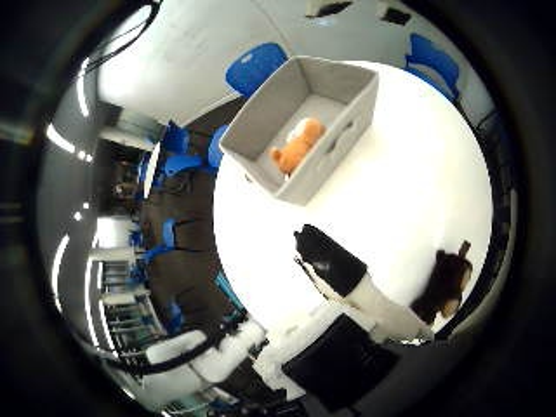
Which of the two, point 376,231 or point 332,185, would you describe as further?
point 332,185

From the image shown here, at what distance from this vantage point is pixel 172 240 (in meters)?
1.43

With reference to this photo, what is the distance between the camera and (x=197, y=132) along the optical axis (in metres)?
1.76

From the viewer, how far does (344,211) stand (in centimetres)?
29.5

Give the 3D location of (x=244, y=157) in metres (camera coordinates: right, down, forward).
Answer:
(-0.097, -0.147, 0.383)

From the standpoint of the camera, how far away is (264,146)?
40.7cm

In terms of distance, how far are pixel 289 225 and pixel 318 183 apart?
0.462 feet

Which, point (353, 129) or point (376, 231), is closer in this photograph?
point (353, 129)

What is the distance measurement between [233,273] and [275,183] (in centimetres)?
36.4

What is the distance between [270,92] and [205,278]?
232.5 centimetres

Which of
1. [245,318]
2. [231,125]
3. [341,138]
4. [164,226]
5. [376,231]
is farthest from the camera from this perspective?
[164,226]

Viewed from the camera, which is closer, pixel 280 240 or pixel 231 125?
pixel 231 125

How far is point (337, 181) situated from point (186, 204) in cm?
266.0

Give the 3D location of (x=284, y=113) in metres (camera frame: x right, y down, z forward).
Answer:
(0.026, -0.284, 0.356)

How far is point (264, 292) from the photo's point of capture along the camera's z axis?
0.37 m

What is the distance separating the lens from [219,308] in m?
1.55

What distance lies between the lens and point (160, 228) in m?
2.87

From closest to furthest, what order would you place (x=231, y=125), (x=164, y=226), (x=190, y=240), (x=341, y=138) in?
(x=341, y=138)
(x=231, y=125)
(x=164, y=226)
(x=190, y=240)

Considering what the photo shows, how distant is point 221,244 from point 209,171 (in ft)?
2.16

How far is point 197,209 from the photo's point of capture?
2.01 meters

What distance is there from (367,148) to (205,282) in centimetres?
239.9

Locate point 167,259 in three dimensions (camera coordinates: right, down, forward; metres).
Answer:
(-2.699, 1.367, 2.520)

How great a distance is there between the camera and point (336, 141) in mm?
210
